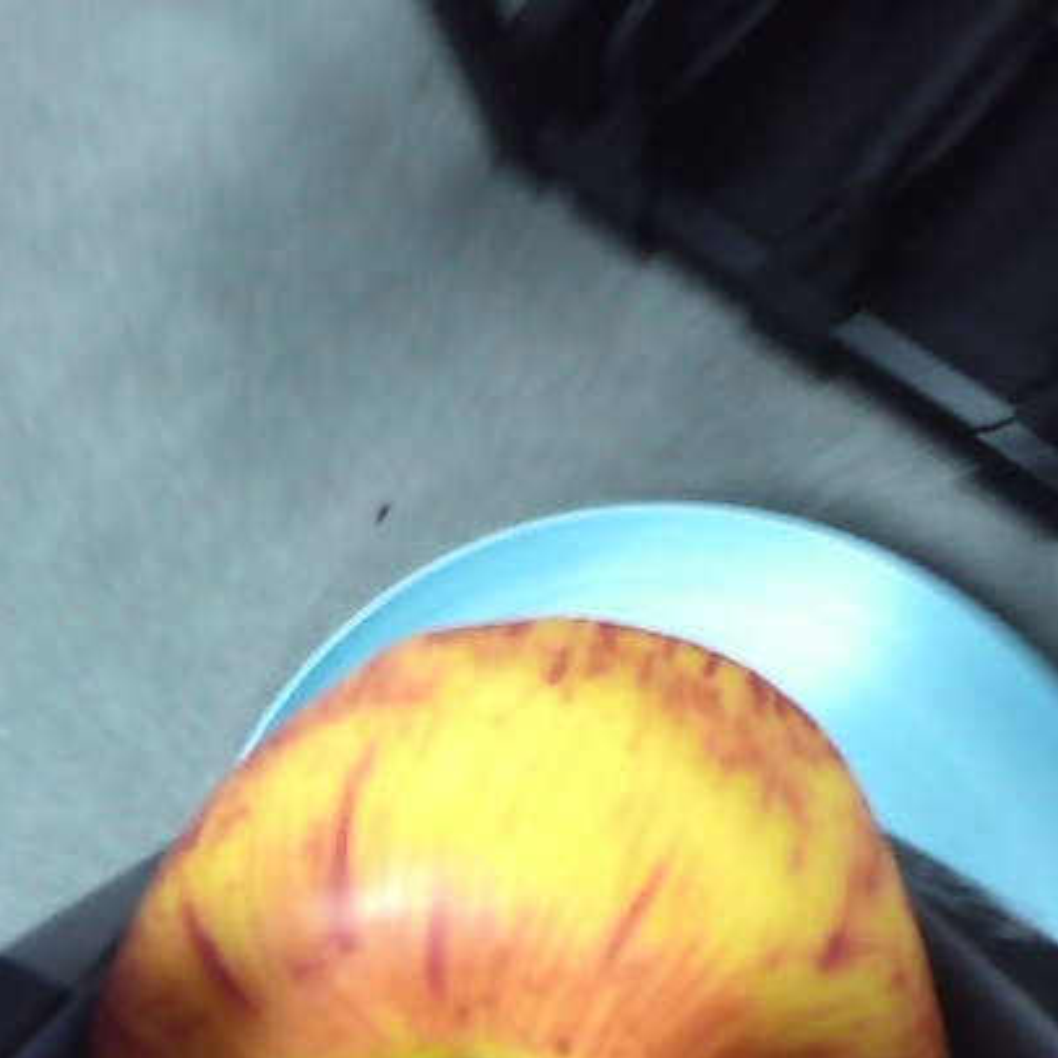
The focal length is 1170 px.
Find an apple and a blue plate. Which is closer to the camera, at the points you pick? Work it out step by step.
Apple: pixel (553, 887), depth: about 8.1 cm
Blue plate: pixel (981, 762), depth: about 23.7 cm
Compare the depths: 8.1 < 23.7
Answer: apple
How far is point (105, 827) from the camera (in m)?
0.286
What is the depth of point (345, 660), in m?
0.257
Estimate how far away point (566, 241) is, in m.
0.293
